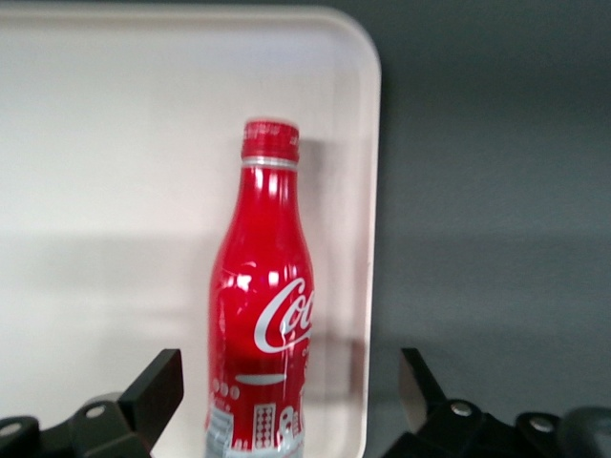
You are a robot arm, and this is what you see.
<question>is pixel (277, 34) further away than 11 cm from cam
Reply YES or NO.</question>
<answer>YES</answer>
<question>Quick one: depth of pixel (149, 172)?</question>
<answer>22.8 cm</answer>
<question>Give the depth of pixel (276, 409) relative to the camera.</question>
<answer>17.2 cm</answer>
